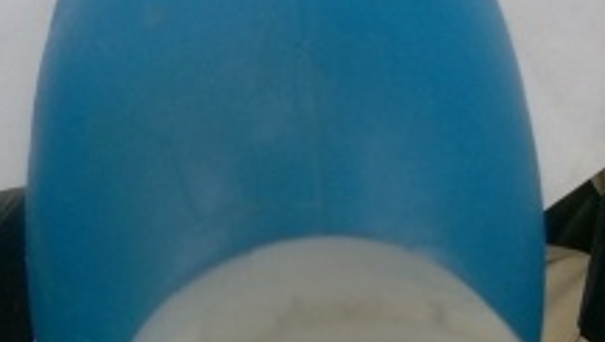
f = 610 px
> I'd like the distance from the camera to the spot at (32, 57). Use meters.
0.190 m
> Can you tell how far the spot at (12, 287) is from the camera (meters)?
0.086 m
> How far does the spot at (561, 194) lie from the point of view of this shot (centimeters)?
24.6 cm
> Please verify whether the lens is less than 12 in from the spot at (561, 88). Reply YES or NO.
YES
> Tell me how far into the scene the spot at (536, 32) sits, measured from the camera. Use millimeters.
220 mm
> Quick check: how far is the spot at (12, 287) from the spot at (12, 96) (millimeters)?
125 mm
